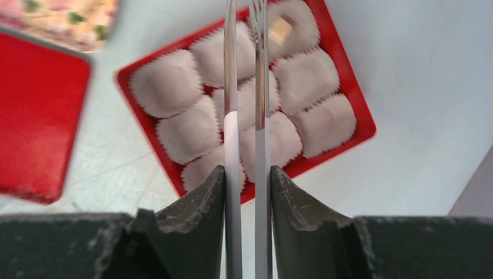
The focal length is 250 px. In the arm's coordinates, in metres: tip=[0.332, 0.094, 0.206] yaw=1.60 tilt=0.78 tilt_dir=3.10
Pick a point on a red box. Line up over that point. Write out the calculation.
Red box: at (302, 164)
Going straight down, the gripper lands at: (239, 139)
Gap right in the picture: about 0.081 m
Gap up in the picture: about -0.033 m
Picture right, in the arm's axes = (cos(yaw), sin(yaw)) = (cos(1.60), sin(1.60)) = (-0.029, 1.000)
Picture up, in the arm's axes = (-sin(yaw), cos(yaw)) = (-1.000, -0.029)
Move = gap right * picture right + gap up * picture up = 0.081 * (-0.029, 1.000) + (-0.033) * (-1.000, -0.029) = (0.031, 0.082) m
New position = tip + move = (0.332, 0.094) + (0.031, 0.082) = (0.363, 0.176) m
Distance to move = sqrt(0.031^2 + 0.082^2) = 0.088 m
Lined up before the move (within 0.02 m)? 0.088 >= 0.02, so no
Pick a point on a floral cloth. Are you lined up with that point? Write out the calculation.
Floral cloth: at (71, 22)
Going straight down, the gripper lands at: (239, 139)
Gap right in the picture: about -0.209 m
Gap up in the picture: about 0.150 m
Picture right, in the arm's axes = (cos(yaw), sin(yaw)) = (cos(1.60), sin(1.60)) = (-0.029, 1.000)
Picture up, in the arm's axes = (-sin(yaw), cos(yaw)) = (-1.000, -0.029)
Move = gap right * picture right + gap up * picture up = -0.209 * (-0.029, 1.000) + 0.150 * (-1.000, -0.029) = (-0.144, -0.213) m
New position = tip + move = (0.332, 0.094) + (-0.144, -0.213) = (0.188, -0.119) m
Distance to move = sqrt((-0.144)^2 + (-0.213)^2) = 0.257 m
Lined up (within 0.02 m)? 0.257 >= 0.02, so no
